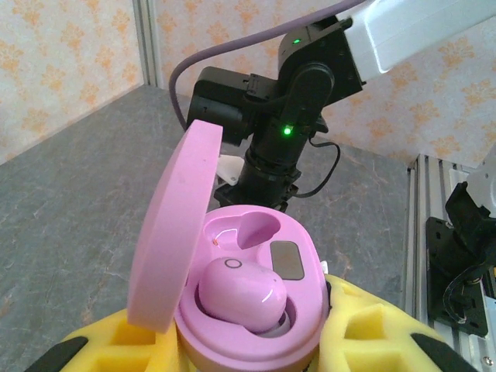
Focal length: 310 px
Q: Relative to the lid located at 174,217, how far left/right, up/down and forward/back is the pink earbud located at 243,294, using the camera's directions? [mm]
A: Right: 12 millimetres / down: 18 millimetres / forward: 14 millimetres
Q: How do I get the pink charging case located at 181,238 to the location of the lid located at 174,217? Answer in camera directions: left/right, up/down, forward/back. [mm]
A: Left: 1 millimetre / up: 3 millimetres / forward: 1 millimetre
Q: Considering only width, is the pink earbud too wide to pass between fingers opened to 30 millimetres? Reply YES or NO.
A: NO
